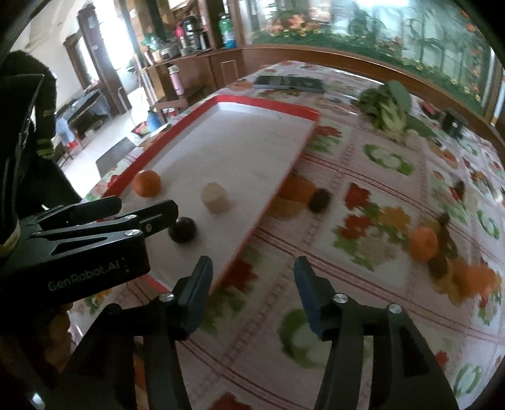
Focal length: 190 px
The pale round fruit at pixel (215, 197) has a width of 2.5 cm.
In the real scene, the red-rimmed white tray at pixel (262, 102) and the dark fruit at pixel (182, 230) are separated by 24.4 cm, point to point.
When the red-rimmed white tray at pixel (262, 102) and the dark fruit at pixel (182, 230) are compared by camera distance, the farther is the red-rimmed white tray.
